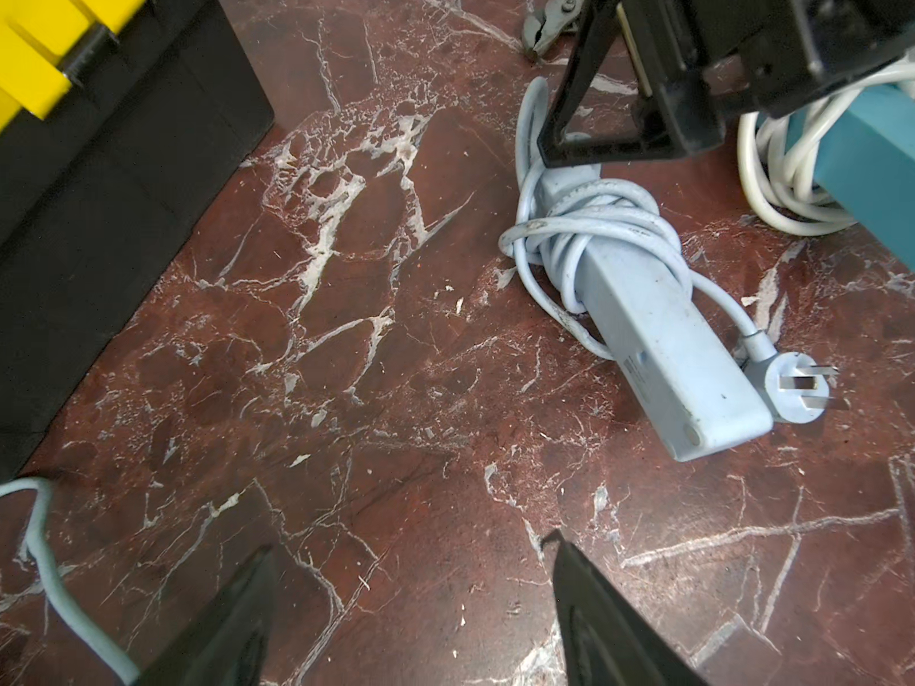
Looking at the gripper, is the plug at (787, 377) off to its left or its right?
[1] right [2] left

1

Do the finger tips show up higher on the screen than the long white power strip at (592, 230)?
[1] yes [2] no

2

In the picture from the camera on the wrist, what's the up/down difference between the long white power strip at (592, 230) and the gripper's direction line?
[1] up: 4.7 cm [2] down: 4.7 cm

1

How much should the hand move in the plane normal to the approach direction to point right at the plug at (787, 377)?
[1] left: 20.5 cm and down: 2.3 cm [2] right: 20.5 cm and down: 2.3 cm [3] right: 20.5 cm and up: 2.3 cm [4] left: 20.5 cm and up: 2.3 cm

2

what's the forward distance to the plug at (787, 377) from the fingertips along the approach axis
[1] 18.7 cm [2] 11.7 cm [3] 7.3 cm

2

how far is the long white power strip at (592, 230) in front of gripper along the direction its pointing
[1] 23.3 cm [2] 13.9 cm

2

